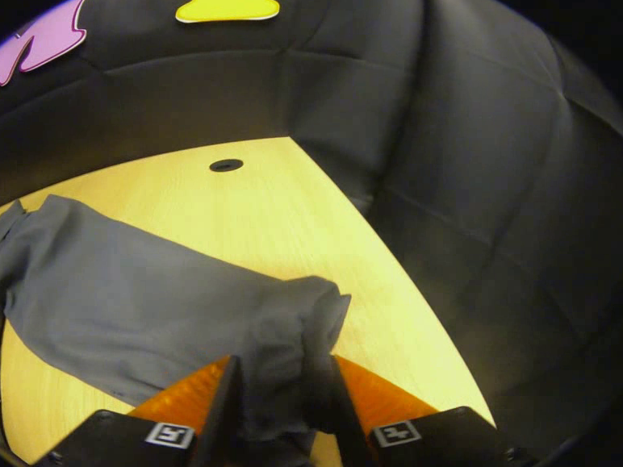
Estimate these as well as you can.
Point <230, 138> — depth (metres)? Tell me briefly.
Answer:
Point <230, 138> has a depth from the camera of 0.475 m.
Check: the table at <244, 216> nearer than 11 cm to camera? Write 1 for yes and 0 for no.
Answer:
0
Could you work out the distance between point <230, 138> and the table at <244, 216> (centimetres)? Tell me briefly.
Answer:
distance from point <230, 138> to the table at <244, 216> is roughly 31.0 cm
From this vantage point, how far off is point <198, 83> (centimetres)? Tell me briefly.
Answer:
In this image, the depth of point <198, 83> is roughly 35.0 cm.
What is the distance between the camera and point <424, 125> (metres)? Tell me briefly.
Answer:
The camera is separated from point <424, 125> by 0.400 m.
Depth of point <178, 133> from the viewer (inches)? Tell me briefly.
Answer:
Point <178, 133> is at a depth of 16.5 in.
